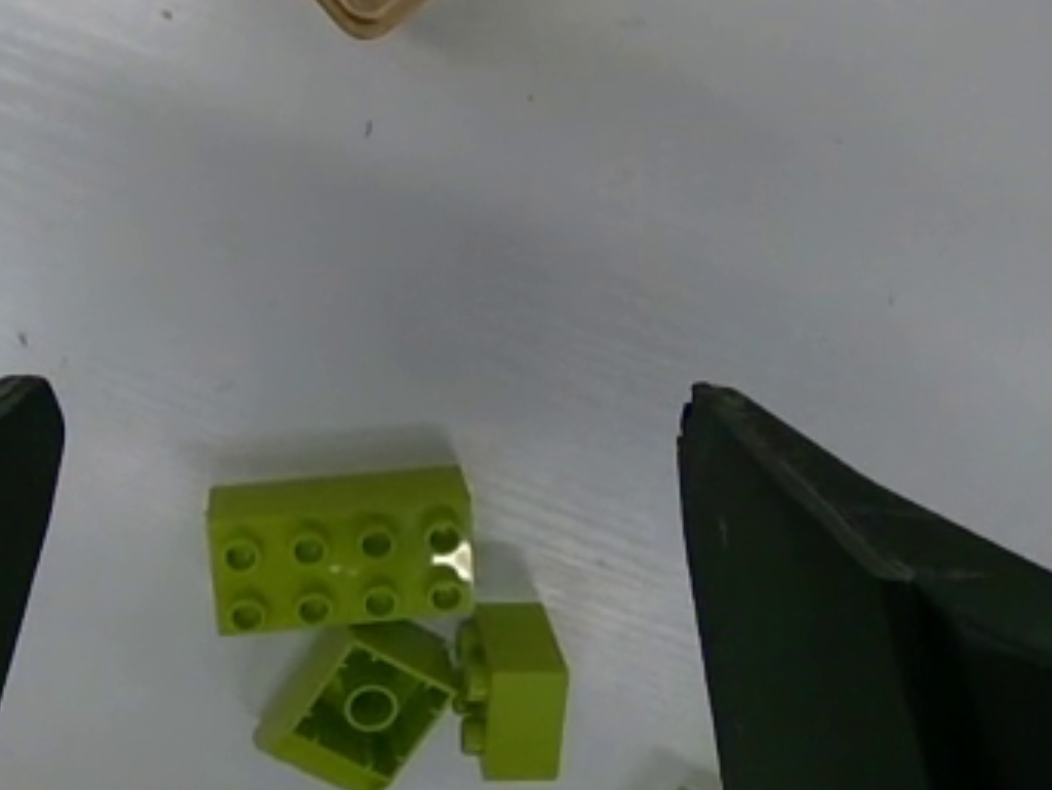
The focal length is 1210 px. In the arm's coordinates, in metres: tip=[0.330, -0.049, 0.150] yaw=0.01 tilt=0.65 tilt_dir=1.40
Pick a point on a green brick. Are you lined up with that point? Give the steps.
Green brick: at (318, 551)
Spot straight below the gripper: (297, 205)
Gap right in the picture ~ 0.002 m
Gap up in the picture ~ -0.081 m
Picture right, in the arm's axes = (cos(yaw), sin(yaw)) = (cos(0.01), sin(0.01)) = (1.000, 0.010)
Picture up, in the arm's axes = (-sin(yaw), cos(yaw)) = (-0.010, 1.000)
Move = gap right * picture right + gap up * picture up = 0.002 * (1.000, 0.010) + (-0.081) * (-0.010, 1.000) = (0.003, -0.081) m
Goal = tip + move = (0.330, -0.049) + (0.003, -0.081) = (0.333, -0.130) m
Length of the move = sqrt(0.003**2 + (-0.081)**2) = 0.081 m
Lined up (within 0.02 m)? 0.081 >= 0.02, so no
